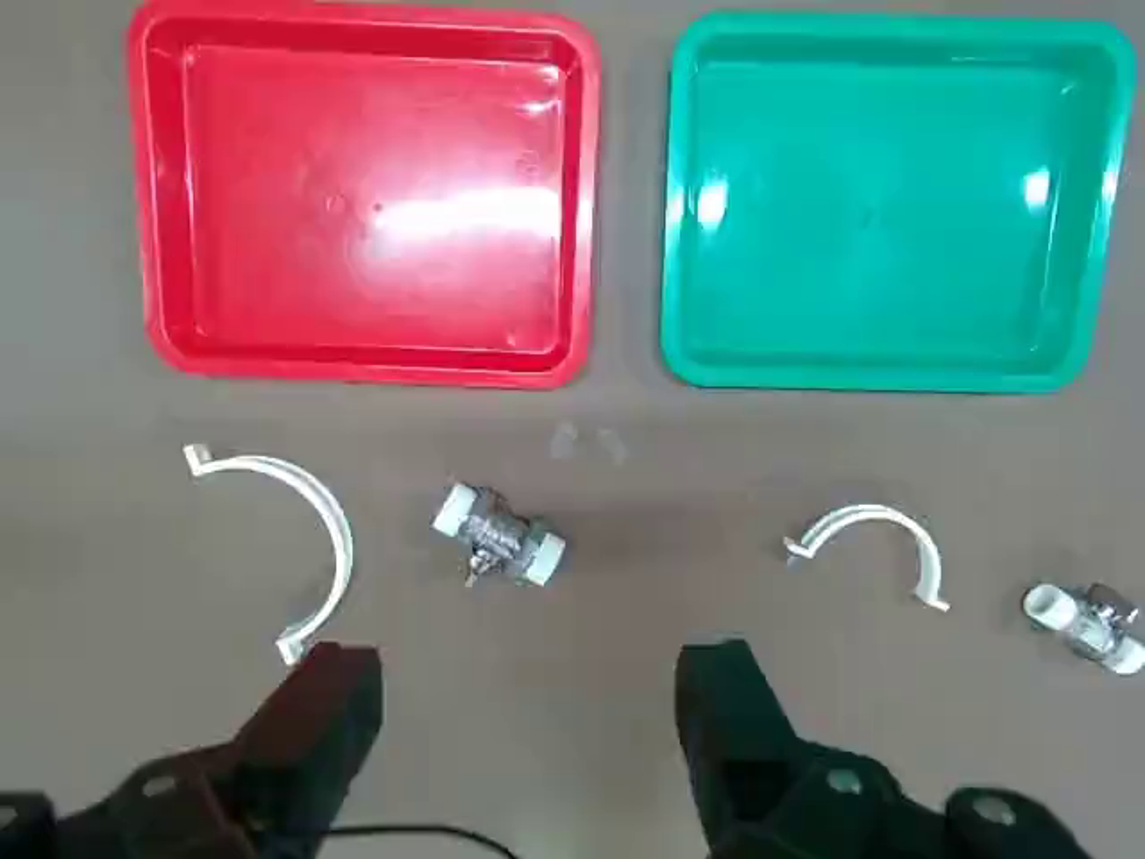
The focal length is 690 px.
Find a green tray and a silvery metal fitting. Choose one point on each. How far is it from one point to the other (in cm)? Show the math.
Green tray: at (689, 217), depth ≈ 52.0 cm
Silvery metal fitting: at (500, 532), depth ≈ 53.5 cm
Offset across the image ≈ 27.9 cm
Depth offset = 53.5 − 52.0 = 1.5 cm
Distance = √(offset across the image² + depth offset²) = √(27.9² + 1.5²) = 27.9 cm
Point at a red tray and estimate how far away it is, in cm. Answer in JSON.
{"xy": [161, 267], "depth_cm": 51.5}
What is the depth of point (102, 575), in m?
0.584
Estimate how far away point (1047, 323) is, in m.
0.546
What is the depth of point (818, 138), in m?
0.522
